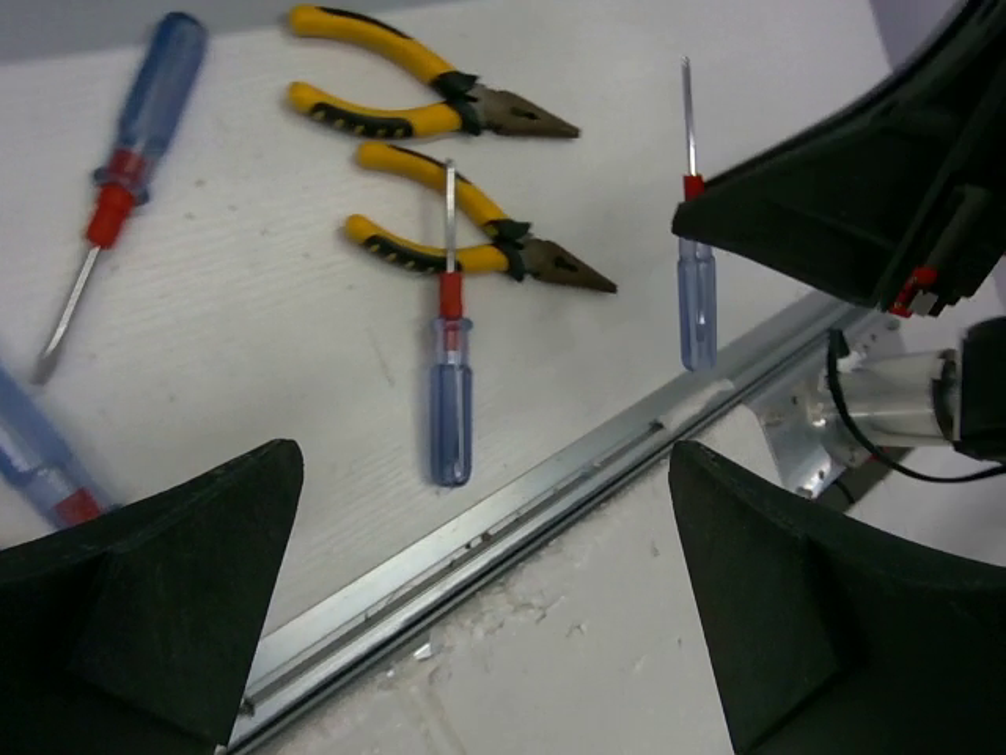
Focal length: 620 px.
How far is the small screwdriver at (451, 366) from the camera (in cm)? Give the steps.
Physical size ~ 15.7 cm
Edges: (451, 161), (451, 486)
Apparent size = 486 - 161 = 325 px
Depth = focal length * physical size / apparent size = 620 * 15.7 / 325 = 30.0 cm
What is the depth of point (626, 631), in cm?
34.3
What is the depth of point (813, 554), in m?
0.08
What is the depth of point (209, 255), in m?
0.26
